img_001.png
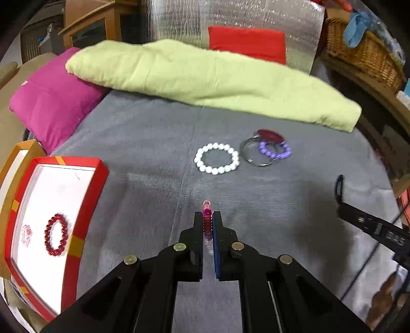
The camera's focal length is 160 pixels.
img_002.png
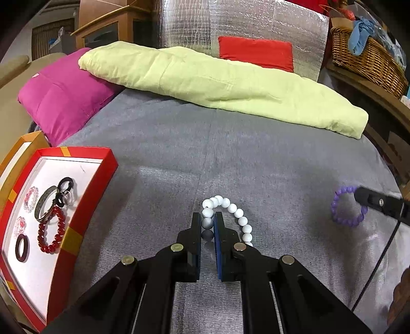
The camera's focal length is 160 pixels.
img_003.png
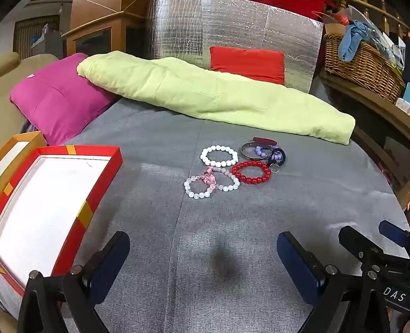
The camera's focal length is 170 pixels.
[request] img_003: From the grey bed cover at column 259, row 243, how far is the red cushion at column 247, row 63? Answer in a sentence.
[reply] The grey bed cover at column 259, row 243 and the red cushion at column 247, row 63 are 89.2 centimeters apart.
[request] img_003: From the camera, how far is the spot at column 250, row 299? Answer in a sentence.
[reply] Measured from the camera, the spot at column 250, row 299 is 13.0 centimeters away.
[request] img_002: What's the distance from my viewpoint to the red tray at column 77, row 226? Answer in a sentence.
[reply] The red tray at column 77, row 226 sits 11.6 centimeters from the camera.
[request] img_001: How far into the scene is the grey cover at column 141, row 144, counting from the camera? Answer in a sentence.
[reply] Seen from the camera, the grey cover at column 141, row 144 lies at a depth of 25.7 centimeters.
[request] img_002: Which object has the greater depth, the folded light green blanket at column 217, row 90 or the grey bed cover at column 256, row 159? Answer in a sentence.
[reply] Of the folded light green blanket at column 217, row 90 and the grey bed cover at column 256, row 159, the one with the larger depth is the folded light green blanket.
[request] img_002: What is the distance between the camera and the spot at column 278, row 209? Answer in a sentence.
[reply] Looking through the camera, the spot at column 278, row 209 is about 16.4 centimeters away.
